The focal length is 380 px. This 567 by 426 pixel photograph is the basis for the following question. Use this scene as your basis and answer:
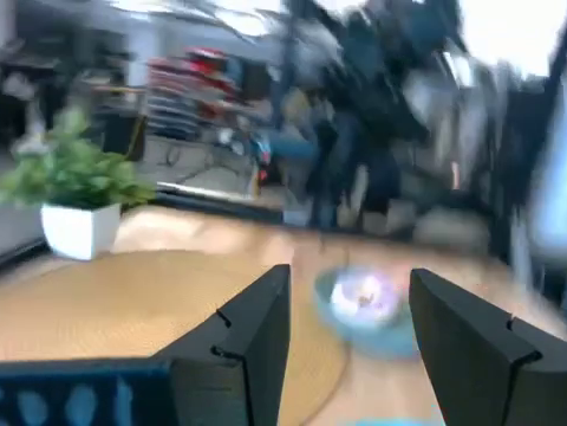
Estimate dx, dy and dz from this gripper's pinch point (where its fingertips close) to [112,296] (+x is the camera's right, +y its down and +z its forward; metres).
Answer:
(-0.182, 0.059, 0.271)

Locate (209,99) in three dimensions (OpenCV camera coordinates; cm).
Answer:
(-58.0, -90.3, 313.3)

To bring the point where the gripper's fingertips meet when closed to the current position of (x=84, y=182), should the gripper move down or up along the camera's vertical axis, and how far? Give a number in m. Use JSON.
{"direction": "up", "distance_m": 0.057}

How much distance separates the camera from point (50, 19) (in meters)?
2.935

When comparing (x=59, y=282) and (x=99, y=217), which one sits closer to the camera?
(x=59, y=282)

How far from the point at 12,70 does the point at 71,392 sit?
362.1 cm

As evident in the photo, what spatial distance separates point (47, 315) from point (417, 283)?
13.50 inches

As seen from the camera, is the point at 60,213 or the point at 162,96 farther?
the point at 162,96

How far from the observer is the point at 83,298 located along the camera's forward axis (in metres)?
0.369

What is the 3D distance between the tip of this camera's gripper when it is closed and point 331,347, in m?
0.262

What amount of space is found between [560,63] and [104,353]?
2.573 feet

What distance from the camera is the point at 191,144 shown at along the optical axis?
317.3 cm

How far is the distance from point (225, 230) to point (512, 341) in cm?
52.8

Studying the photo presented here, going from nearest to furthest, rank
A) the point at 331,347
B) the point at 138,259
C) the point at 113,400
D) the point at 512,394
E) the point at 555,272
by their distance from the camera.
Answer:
1. the point at 113,400
2. the point at 512,394
3. the point at 331,347
4. the point at 138,259
5. the point at 555,272

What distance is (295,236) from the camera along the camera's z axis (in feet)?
1.941

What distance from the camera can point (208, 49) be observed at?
3033mm

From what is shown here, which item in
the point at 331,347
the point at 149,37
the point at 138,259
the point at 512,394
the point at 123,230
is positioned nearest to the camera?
the point at 512,394

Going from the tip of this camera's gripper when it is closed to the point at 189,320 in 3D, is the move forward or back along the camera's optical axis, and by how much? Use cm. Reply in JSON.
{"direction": "forward", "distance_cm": 25.2}

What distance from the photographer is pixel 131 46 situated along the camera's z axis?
304.2 centimetres

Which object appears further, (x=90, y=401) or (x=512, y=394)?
(x=512, y=394)

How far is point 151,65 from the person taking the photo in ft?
10.125

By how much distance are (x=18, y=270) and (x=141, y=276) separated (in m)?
0.111

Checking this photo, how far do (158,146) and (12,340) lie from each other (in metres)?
3.073

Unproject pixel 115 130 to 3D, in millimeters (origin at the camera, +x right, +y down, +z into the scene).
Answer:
(-1315, -648, 3150)

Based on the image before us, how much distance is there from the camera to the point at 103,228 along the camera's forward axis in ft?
1.638

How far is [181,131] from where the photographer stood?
3.205m

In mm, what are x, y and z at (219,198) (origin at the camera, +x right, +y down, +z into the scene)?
(-116, -27, 720)
